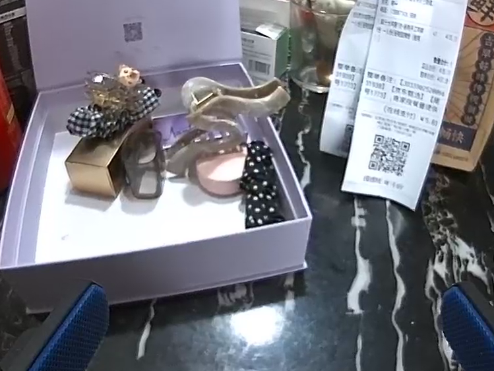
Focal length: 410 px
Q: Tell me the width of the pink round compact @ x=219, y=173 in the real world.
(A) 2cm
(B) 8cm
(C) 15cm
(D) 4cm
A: (D) 4cm
